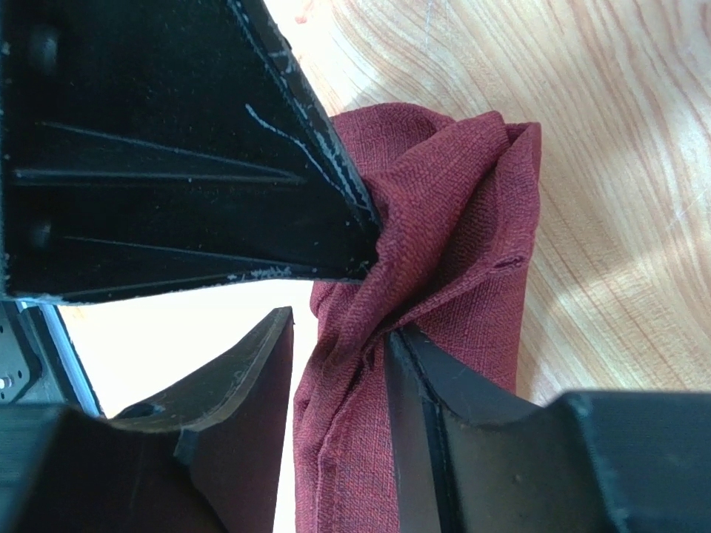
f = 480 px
the surface at (291, 76) z-depth: 0.077 m
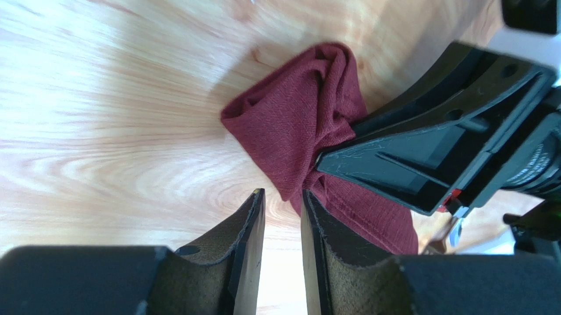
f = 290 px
the surface at (105, 60) z-depth: 0.127 m
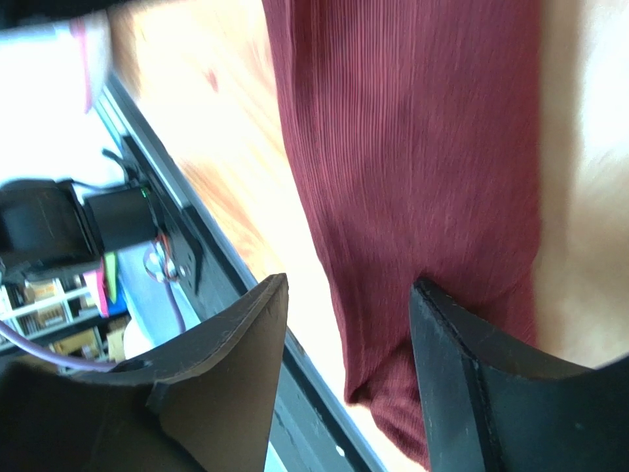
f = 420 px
the surface at (513, 255) z-depth: 0.124 m
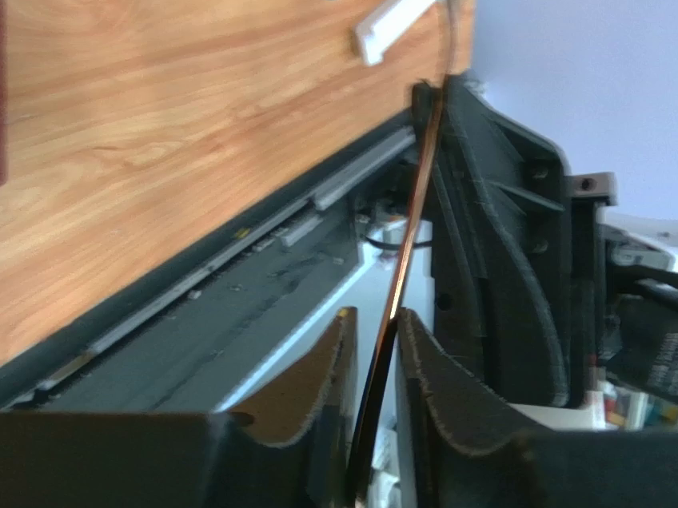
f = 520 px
the surface at (132, 40) z-depth: 0.297 m
